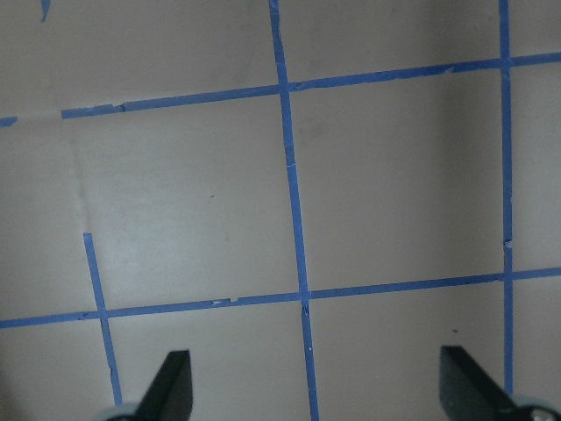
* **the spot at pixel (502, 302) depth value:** 482 mm
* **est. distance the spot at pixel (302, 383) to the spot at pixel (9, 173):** 430 mm
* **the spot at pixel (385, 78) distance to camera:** 440 mm
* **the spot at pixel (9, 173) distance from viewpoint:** 469 mm
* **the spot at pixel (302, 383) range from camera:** 508 mm
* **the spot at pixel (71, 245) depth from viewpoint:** 483 mm
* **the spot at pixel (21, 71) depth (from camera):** 448 mm
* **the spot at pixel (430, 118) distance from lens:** 447 mm
